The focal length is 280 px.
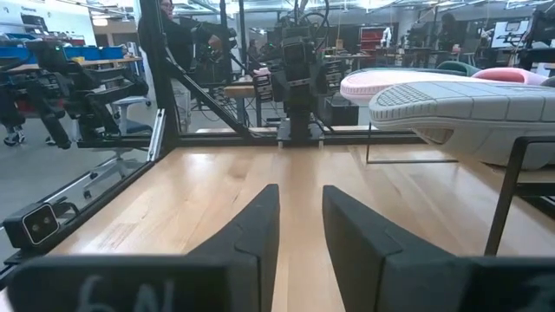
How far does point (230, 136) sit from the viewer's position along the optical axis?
0.810m

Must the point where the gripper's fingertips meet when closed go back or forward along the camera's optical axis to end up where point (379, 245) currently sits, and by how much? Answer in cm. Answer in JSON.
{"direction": "back", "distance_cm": 4.6}

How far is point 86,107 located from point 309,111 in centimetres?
62.4

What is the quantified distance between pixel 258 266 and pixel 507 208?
9.70 inches

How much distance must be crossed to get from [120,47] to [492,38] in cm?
556.1

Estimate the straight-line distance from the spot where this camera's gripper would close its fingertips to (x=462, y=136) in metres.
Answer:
0.175

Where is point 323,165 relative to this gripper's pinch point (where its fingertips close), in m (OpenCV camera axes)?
(0.097, 0.003, 0.527)

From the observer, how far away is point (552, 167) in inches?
8.75

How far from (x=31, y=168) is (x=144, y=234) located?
360.9cm

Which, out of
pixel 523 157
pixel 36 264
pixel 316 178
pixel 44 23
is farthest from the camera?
pixel 44 23

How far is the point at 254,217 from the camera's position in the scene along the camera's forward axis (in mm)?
75

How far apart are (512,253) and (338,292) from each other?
236 millimetres

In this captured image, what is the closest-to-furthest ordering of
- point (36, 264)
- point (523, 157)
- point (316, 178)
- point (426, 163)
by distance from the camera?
point (36, 264) → point (523, 157) → point (316, 178) → point (426, 163)

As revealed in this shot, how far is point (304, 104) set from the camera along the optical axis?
28.40 inches

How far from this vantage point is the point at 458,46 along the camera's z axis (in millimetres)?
4132

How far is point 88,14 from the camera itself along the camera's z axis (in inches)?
167.63

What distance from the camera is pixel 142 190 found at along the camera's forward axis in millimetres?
551

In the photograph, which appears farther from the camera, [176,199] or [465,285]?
[176,199]

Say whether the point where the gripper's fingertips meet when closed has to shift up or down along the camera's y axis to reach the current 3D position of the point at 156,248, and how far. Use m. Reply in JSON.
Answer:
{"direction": "down", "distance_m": 0.108}

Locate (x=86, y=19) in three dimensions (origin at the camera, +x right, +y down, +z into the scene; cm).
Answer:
(-288.3, -206.9, 423.0)

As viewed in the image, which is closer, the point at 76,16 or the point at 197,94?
the point at 197,94

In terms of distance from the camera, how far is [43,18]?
12.565 ft

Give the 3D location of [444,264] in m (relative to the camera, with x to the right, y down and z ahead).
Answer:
(0.026, 0.017, 0.043)

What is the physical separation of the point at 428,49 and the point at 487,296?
5.163 meters

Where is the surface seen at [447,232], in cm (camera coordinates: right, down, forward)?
(24.1, 10.9, 39.3)

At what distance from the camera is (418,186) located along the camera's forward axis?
52.3cm

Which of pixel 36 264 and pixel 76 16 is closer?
pixel 36 264
